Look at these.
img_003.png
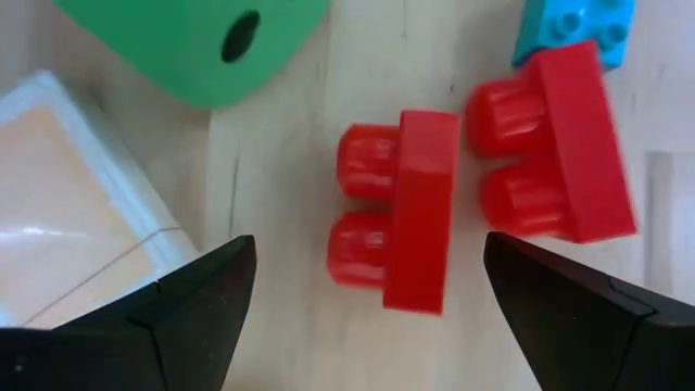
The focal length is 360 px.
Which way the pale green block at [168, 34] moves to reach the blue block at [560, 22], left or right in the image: right.
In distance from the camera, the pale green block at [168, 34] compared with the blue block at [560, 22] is closer.
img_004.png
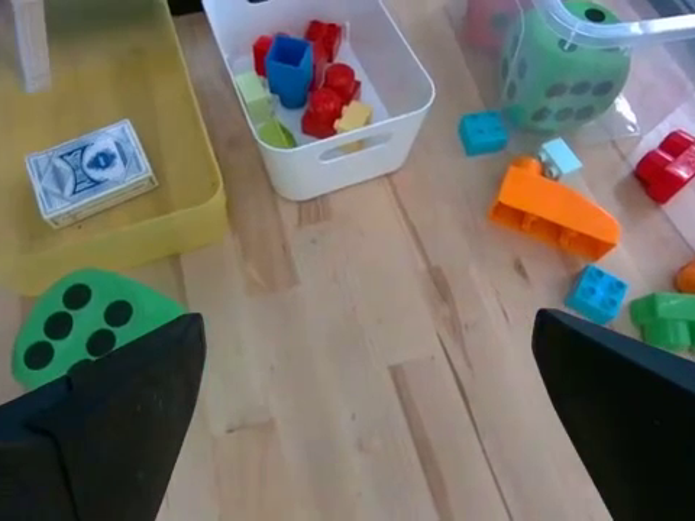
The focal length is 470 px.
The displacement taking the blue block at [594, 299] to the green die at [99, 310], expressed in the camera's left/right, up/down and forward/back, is 330 millimeters to the left, 1 millimeter down and 68 millimeters back.
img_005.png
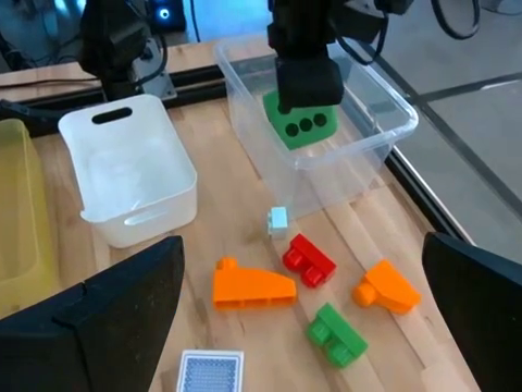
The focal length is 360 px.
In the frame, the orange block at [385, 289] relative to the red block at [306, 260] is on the right.
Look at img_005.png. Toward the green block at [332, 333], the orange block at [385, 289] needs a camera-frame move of 68 millimeters to the left, 41 millimeters down and 30 millimeters back.
